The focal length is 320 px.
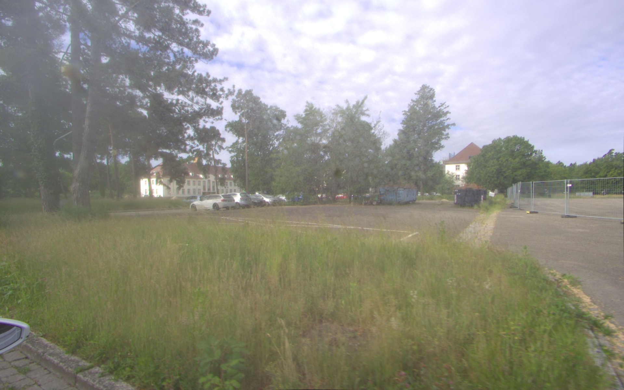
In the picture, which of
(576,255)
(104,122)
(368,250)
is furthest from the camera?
(104,122)

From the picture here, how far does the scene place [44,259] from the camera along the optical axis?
5.04m

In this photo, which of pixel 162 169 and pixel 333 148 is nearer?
pixel 333 148

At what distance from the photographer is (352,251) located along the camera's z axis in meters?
4.91

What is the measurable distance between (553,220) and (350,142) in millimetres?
21588

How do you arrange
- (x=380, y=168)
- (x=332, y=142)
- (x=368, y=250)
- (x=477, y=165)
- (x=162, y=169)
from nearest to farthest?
(x=368, y=250) < (x=380, y=168) < (x=332, y=142) < (x=162, y=169) < (x=477, y=165)

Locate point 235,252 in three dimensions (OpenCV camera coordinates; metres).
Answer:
(-1.31, 0.85, 5.46)

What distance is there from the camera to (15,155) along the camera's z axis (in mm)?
30822

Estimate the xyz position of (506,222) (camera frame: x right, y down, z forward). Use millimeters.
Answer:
(9424, 993, 15483)

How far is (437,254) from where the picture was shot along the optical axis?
513 centimetres

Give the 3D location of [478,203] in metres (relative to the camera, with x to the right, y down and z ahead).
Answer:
(14.62, 0.26, 28.11)

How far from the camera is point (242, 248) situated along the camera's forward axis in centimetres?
532

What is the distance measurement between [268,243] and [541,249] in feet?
23.8

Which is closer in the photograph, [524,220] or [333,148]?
[524,220]

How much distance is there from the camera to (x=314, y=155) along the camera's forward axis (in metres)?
33.6

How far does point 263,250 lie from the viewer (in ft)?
17.7

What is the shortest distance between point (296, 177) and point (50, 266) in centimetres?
3058

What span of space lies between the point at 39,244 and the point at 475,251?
7773mm

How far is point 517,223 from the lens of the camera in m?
14.7

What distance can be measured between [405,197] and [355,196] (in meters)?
4.96

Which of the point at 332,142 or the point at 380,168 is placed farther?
the point at 332,142

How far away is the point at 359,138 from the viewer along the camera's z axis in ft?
98.9

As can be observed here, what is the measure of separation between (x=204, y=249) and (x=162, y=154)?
4231cm
